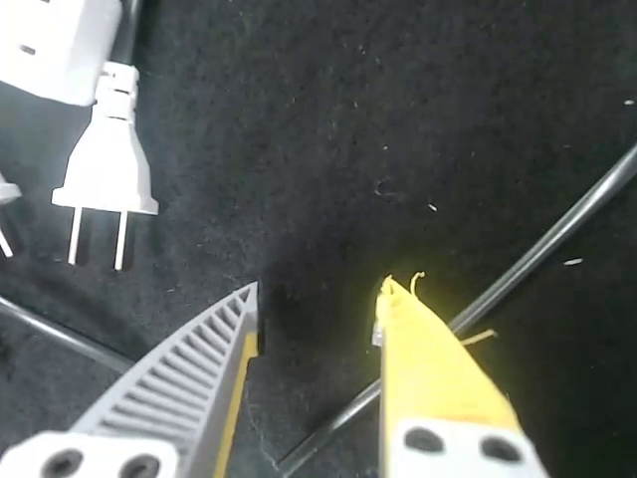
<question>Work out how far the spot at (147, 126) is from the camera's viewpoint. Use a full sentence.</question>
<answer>The estimated depth of the spot at (147, 126) from the camera is 124 millimetres.</answer>
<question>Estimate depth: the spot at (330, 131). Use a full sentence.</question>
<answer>In camera coordinates, the spot at (330, 131) has a depth of 120 millimetres.</answer>
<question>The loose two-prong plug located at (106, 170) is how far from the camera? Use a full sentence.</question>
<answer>In this image, the depth of the loose two-prong plug located at (106, 170) is roughly 115 millimetres.</answer>
